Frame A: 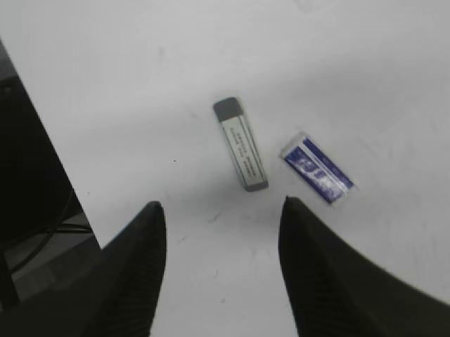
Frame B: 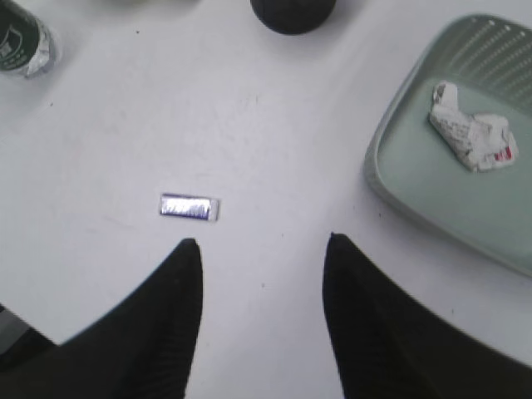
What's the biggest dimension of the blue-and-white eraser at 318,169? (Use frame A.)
It's 4.7 cm long.
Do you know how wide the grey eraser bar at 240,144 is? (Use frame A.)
That'd be about 1.7 cm.
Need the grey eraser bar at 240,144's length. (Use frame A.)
About 6.4 cm, I think.
